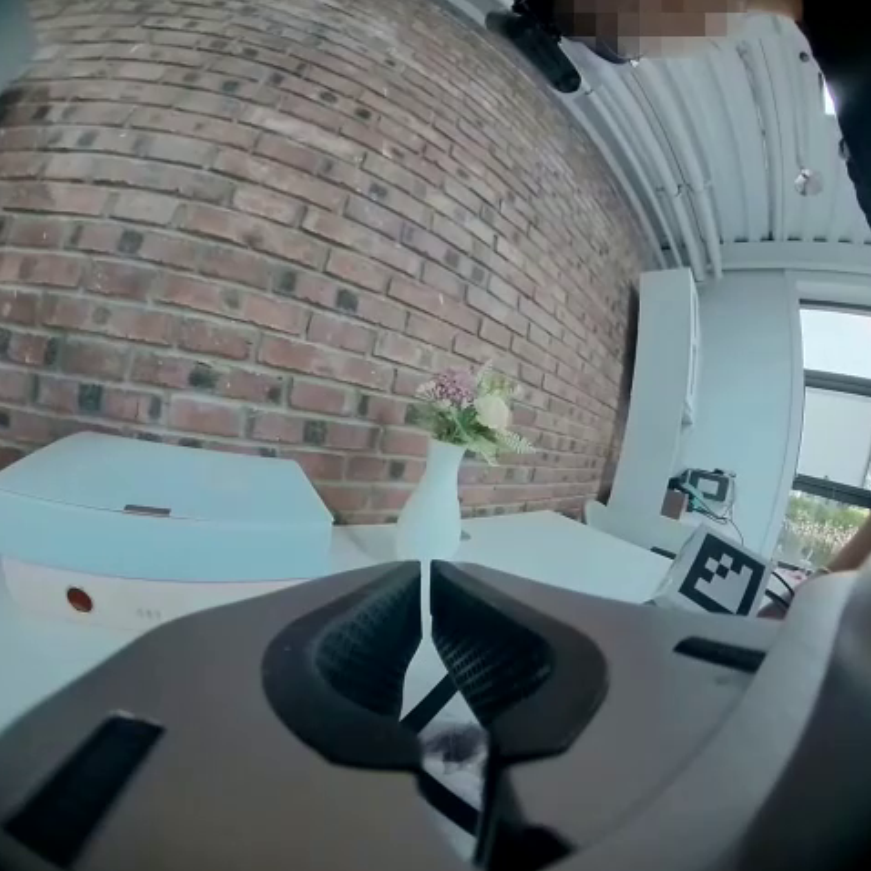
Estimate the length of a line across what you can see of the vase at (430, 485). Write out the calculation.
Actual size ≈ 18.3 cm
Edges: (426, 560), (434, 440)
Size in the image = √((434 - 426)² + (560 - 440)²) = 120 px
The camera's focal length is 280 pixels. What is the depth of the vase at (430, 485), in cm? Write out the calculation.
Depth = focal length · actual size / size in the image = 280 · 18.3 / 120 = 42.7 cm
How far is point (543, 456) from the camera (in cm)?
89.6
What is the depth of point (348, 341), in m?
0.473
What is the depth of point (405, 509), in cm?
41.9
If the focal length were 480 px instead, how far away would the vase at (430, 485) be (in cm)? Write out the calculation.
Depth = focal length · actual size / size in the image = 480 · 18.3 / 120 = 73.2 cm
